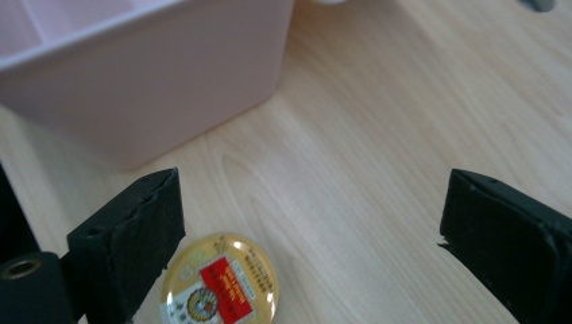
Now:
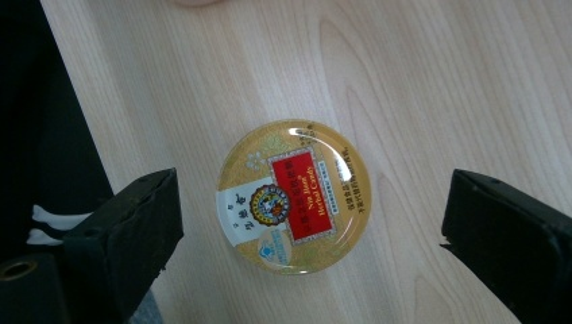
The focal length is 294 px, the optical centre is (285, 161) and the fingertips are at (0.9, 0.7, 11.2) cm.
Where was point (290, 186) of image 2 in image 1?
[215, 285]
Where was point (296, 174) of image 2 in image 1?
[218, 275]
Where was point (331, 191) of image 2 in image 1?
[246, 281]
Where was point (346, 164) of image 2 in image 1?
[253, 258]
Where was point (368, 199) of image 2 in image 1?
[275, 280]
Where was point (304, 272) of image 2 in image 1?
out of view
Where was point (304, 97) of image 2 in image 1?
[221, 214]
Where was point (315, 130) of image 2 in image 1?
[225, 239]
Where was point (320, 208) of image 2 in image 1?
[241, 297]
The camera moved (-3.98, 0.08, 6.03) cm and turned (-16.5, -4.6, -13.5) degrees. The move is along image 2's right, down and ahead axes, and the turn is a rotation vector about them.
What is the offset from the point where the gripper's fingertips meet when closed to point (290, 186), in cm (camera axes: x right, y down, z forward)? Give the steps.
In image 1: (215, 285)
Lens distortion: small
With the camera's turn undone = (215, 285) rotated by (16.5, 4.6, 13.5) degrees = (228, 178)
Shift in x = 228 − 290 = -62 px
Pixels from centre = 228 − 285 = -57 px
Depth = (focal length × move right − pixels from centre × move ahead) / shift = (294 × (-3.98) − (-57) × 6.03) / (-62) = (-1170.12 − (-343.71)) / (-62) = -826.41 / (-62) = 13.3 cm
Right of the camera = (x − centre x) × depth / focal length = (290 − 285) × 13.3 / 294 = 0.2 cm
Down from the camera = (y − centre y) × depth / focal length = (186 − 161) × 13.3 / 294 = 1.1 cm
From the fingertips = (right, down, depth) − fingertips = (0.2, 1.1, 13.3) − (0.9, 0.7, 11.2) = (-0.7, 0.4, 2.1) cm
If I closed now, would that point be between the fingertips? no
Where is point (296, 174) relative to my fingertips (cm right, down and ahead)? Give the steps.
In image 1: (218, 275)
Lens distortion: small
With the camera's turn undone = (218, 275) rotated by (16.5, 4.6, 13.5) degrees = (232, 170)
Shift in x = 232 − 296 = -64 px
Pixels from centre = 232 − 285 = -53 px
Depth = (focal length × move right − pixels from centre × move ahead) / shift = (294 × (-3.98) − (-53) × 6.03) / (-64) = (-1170.12 − (-319.59)) / (-64) = -850.53 / (-64) = 13.3 cm
Right of the camera = (x − centre x) × depth / focal length = (296 − 285) × 13.3 / 294 = 0.5 cm
Down from the camera = (y − centre y) × depth / focal length = (174 − 161) × 13.3 / 294 = 0.6 cm
From the fingertips = (right, down, depth) − fingertips = (0.5, 0.6, 13.3) − (0.9, 0.7, 11.2) = (-0.4, -0.1, 2.1) cm
If I closed now, would that point be between the fingertips? no
